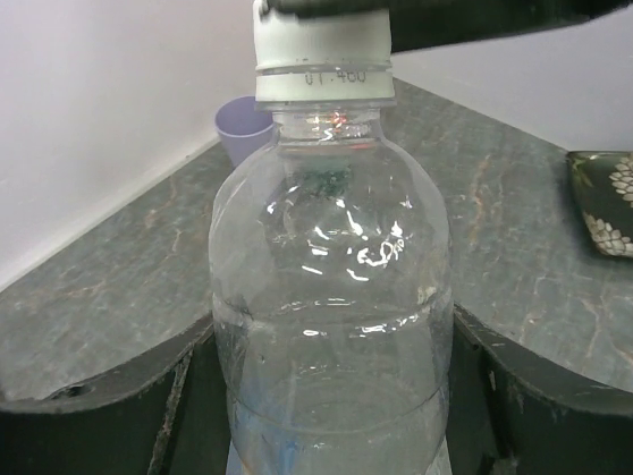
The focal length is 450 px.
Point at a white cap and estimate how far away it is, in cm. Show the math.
Position in the image: (326, 54)
Endpoints: (255, 49), (390, 46)
Apparent size = sqrt((390 - 255)^2 + (49 - 46)^2) = 135 px
Physical size: about 2.7 cm
Depth = focal length * physical size / apparent size = 450 * 2.7 / 135 = 9.0 cm
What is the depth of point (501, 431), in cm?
8.6
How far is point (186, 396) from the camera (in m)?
0.087
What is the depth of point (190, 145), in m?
0.734
